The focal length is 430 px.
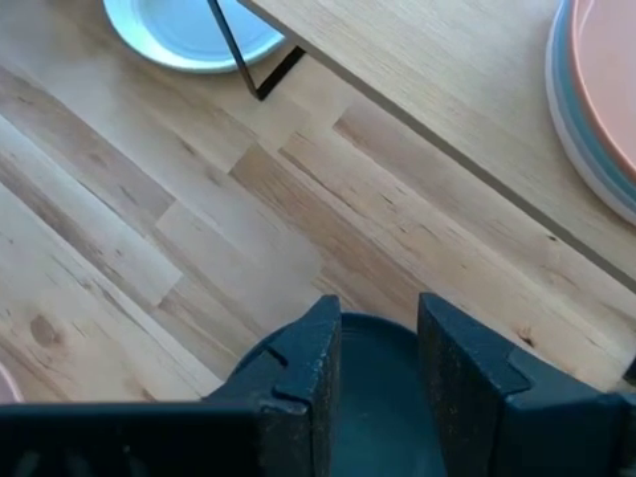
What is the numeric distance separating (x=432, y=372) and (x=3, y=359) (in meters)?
0.400

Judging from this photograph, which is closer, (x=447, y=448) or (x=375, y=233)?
(x=447, y=448)

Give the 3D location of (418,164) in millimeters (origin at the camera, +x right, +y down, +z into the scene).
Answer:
(88, -65, 375)

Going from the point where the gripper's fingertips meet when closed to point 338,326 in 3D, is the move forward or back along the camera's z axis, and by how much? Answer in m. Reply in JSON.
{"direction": "back", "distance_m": 0.022}

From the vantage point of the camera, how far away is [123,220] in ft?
1.250

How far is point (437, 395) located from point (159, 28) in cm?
43.3

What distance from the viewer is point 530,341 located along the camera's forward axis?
34.1 centimetres

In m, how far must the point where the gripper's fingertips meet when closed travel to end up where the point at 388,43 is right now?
0.183

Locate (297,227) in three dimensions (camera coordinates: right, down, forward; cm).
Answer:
(-1.7, -1.0, 37.0)

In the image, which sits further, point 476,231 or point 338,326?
point 476,231

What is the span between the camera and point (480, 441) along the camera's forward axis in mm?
68

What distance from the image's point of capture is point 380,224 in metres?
0.367

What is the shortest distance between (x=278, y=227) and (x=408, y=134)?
142 millimetres

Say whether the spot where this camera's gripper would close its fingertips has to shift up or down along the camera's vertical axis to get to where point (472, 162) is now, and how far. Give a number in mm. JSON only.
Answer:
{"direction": "up", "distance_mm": 59}

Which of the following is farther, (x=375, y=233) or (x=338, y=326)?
(x=375, y=233)

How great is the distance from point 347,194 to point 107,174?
8.43 inches

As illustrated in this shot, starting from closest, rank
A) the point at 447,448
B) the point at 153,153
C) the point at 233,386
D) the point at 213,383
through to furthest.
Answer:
1. the point at 233,386
2. the point at 447,448
3. the point at 213,383
4. the point at 153,153

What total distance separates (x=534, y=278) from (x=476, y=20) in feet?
0.702

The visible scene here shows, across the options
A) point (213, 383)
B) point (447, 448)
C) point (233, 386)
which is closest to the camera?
point (233, 386)

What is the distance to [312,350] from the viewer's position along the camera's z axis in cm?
7.3

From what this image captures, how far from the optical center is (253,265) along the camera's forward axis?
36.6 centimetres

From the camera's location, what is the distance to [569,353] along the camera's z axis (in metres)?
0.337

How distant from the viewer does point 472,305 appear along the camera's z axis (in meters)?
0.349

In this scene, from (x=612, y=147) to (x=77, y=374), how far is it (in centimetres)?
39.8

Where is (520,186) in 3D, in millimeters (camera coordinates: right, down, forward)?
(105, -27, 217)

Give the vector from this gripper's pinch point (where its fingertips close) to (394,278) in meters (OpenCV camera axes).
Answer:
(0.048, 0.015, 0.249)

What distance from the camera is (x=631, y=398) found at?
3.9 centimetres
